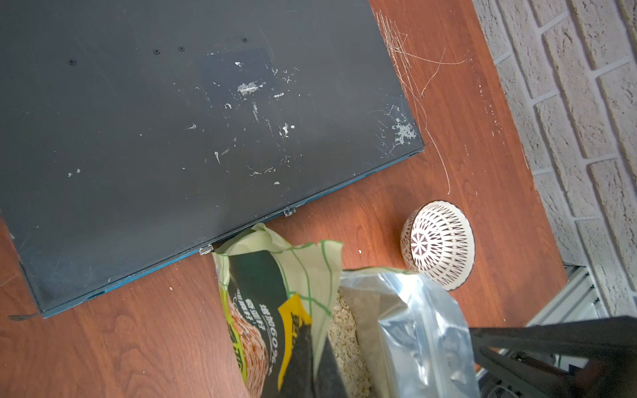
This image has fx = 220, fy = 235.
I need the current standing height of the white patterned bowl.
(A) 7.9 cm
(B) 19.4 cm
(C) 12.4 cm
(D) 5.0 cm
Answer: (D) 5.0 cm
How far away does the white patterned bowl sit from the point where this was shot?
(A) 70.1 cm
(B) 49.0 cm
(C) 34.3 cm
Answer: (C) 34.3 cm
